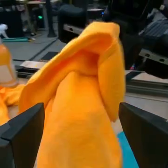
Of the hanging towel near (80, 98) and the surface at (3, 98), the more remote from the camera is the surface at (3, 98).
Relative to the camera, the surface at (36, 98) sits at a depth of 15.8 cm.
In camera coordinates, the surface at (91, 38) has a depth of 13.3 cm.
